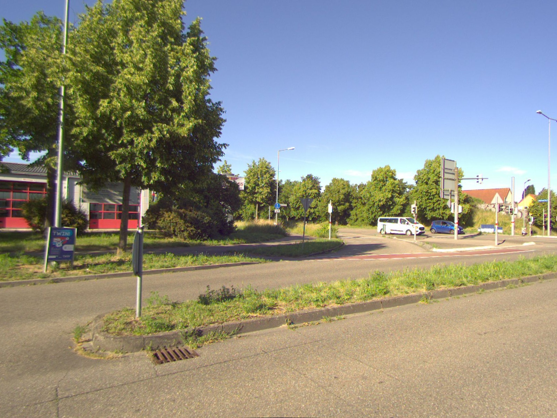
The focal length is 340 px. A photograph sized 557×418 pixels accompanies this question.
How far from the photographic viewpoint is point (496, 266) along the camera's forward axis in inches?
363

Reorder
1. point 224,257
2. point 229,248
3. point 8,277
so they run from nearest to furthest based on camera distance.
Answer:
point 8,277
point 224,257
point 229,248

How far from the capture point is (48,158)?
990 cm

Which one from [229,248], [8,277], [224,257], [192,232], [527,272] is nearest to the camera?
[8,277]

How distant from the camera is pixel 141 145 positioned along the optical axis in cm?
1004

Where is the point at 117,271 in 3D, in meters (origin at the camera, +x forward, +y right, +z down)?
(9.67, -4.52, 1.68)

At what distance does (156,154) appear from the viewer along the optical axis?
33.6 feet

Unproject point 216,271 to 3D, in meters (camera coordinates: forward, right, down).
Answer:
(10.31, -1.88, 1.80)

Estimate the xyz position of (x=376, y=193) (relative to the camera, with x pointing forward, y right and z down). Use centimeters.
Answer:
(6456, 1849, -279)

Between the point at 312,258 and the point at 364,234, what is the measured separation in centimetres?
2076

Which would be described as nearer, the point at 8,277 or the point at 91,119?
the point at 8,277

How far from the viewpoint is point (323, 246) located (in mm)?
19800

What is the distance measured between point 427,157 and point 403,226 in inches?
1111

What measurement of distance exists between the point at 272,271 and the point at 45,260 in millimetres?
6866

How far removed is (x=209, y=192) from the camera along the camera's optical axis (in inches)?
979

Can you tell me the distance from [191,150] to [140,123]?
2075 mm

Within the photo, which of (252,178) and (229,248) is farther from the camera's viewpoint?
(252,178)

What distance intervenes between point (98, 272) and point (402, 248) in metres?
15.5

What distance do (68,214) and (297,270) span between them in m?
13.5

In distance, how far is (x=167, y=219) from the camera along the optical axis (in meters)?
19.2

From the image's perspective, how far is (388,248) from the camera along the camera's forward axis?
19.1 m

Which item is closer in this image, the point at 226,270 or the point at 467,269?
the point at 467,269

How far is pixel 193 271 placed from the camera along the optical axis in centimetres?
1022
